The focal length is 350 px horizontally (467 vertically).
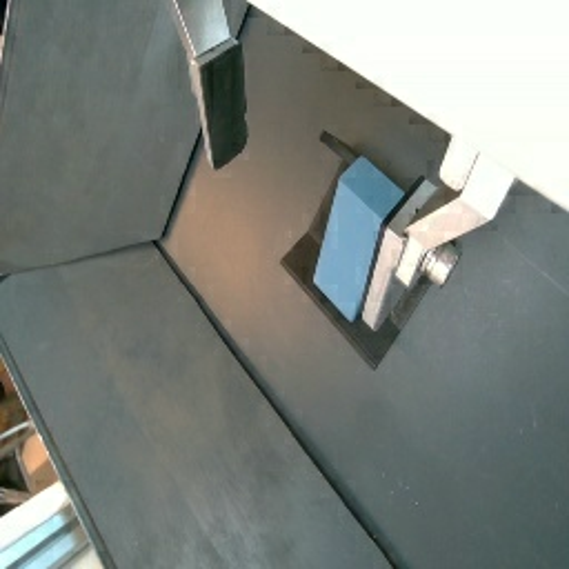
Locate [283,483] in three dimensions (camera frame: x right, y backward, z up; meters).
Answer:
(0.006, -0.374, -0.162)

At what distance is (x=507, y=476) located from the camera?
29.9cm

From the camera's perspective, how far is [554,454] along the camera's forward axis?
28.2 centimetres

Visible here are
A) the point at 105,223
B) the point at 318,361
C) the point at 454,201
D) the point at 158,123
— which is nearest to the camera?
the point at 454,201

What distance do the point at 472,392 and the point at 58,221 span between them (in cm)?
50.0

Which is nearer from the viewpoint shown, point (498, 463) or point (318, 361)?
point (498, 463)

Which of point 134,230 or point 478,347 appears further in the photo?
point 134,230

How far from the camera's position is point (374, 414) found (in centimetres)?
35.3

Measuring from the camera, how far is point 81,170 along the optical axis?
16.80 inches

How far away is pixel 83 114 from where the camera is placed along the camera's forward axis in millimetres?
402

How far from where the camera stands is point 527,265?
0.917 feet

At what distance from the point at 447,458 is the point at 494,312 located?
0.112 metres

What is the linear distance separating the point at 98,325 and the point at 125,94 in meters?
0.215

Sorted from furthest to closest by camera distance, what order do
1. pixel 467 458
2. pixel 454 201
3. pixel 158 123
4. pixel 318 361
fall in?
1. pixel 158 123
2. pixel 318 361
3. pixel 467 458
4. pixel 454 201

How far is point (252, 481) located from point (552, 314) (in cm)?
30.2

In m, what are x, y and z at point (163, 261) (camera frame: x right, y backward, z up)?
(-0.157, -0.473, 0.024)

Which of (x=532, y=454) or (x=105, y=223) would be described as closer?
(x=532, y=454)

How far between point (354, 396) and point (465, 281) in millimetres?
137

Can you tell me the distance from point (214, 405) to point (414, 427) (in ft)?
0.712

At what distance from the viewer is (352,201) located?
0.257 m

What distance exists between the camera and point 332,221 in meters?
0.282

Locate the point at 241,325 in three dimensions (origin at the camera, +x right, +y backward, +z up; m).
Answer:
(-0.045, -0.427, -0.038)

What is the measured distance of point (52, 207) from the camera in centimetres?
44.1
